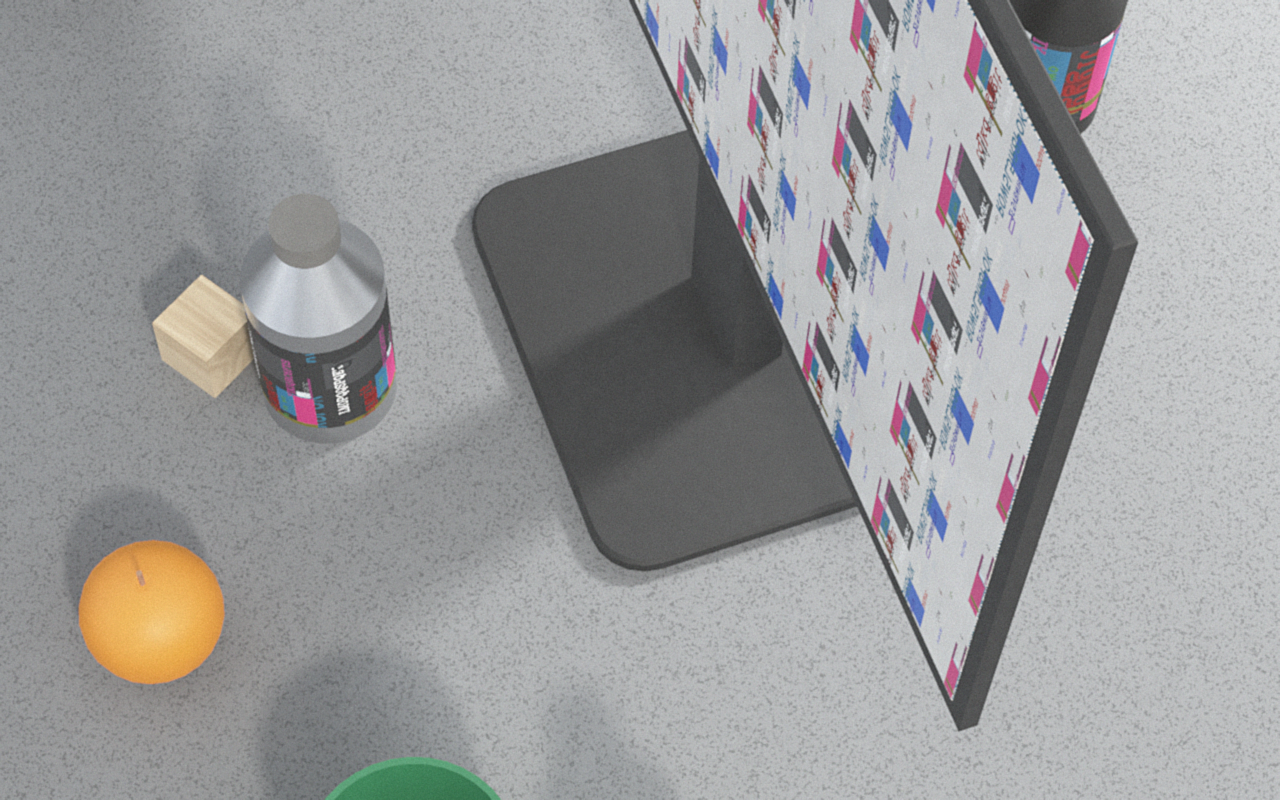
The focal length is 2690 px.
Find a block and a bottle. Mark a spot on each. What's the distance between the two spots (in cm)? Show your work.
Block: pixel (205, 336), depth ≈ 123.8 cm
Bottle: pixel (319, 322), depth ≈ 116.3 cm
Difference in the image plane ≈ 6.2 cm
Depth difference = 123.8 - 116.3 = 7.5 cm
Total distance = sqrt(difference in the image plane^2 + depth difference^2) = sqrt(6.2^2 + 7.5^2) = 9.7 cm
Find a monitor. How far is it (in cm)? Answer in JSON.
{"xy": [874, 284], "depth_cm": 95.9}
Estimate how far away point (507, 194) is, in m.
1.308
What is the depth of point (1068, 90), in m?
1.302
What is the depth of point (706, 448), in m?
1.241
